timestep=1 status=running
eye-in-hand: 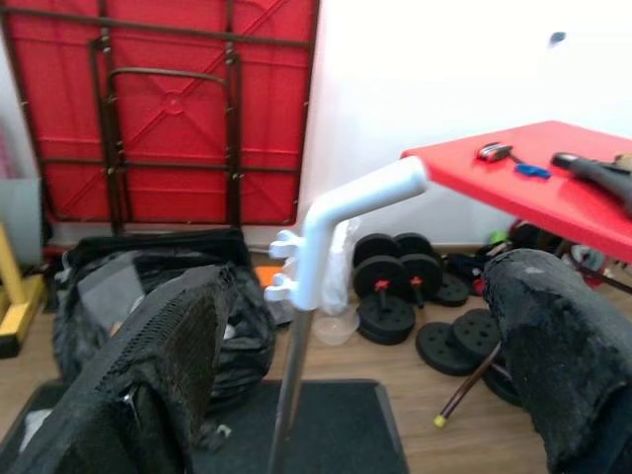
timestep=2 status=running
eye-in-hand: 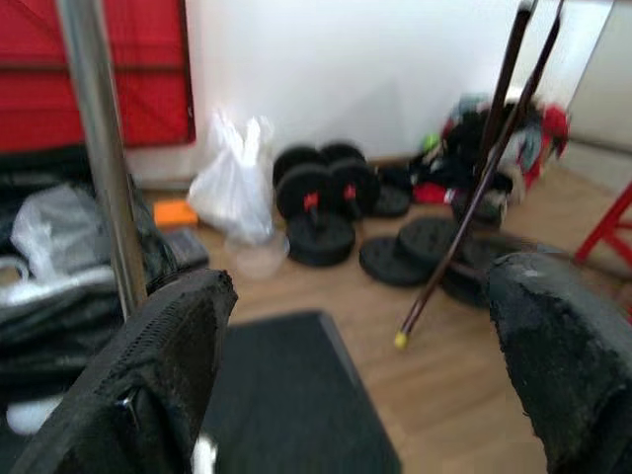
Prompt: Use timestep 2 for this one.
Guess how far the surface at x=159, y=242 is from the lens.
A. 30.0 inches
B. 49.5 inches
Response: A

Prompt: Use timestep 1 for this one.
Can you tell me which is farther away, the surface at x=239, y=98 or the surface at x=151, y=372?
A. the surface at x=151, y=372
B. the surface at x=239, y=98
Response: B

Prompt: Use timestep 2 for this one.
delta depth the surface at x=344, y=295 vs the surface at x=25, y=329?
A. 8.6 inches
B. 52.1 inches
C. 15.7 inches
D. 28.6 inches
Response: C

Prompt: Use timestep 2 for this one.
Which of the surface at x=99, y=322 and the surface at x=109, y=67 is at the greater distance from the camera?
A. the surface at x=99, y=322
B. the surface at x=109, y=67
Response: A

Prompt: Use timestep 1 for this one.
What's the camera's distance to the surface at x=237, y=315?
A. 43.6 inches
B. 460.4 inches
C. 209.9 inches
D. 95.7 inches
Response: A

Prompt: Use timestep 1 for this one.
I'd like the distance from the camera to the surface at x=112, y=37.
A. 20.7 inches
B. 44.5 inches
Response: B

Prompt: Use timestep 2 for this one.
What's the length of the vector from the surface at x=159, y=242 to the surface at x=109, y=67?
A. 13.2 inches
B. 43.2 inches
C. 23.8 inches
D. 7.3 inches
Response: C

